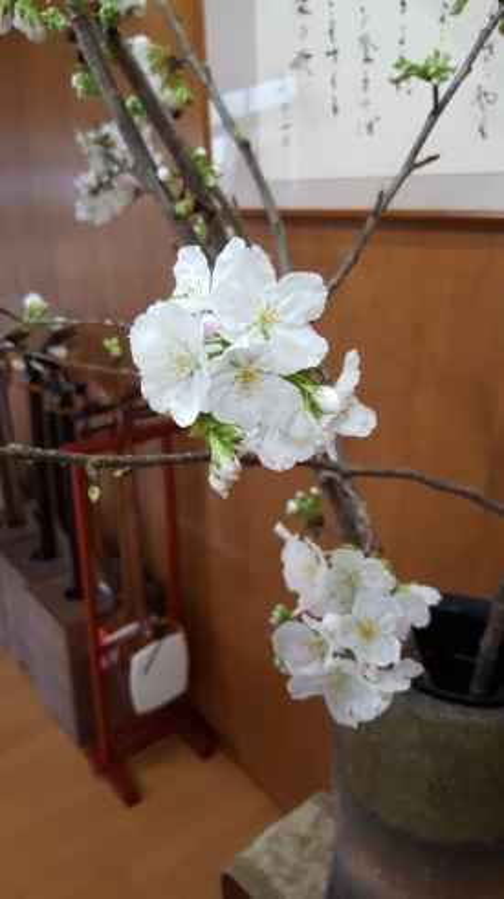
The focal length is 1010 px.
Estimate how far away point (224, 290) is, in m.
0.312
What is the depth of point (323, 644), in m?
0.450
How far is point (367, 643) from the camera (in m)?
0.431
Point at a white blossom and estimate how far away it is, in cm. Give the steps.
Location: (171, 360)
Opposite edges: (158, 303), (186, 424)
Span in pixels = sqrt((186 - 158)^2 + (424 - 303)^2) = 124 px
Actual span: about 3.9 cm
Distance = focal length * actual span / span in pixels = 1010 * 3.9 / 124 = 31.8 cm
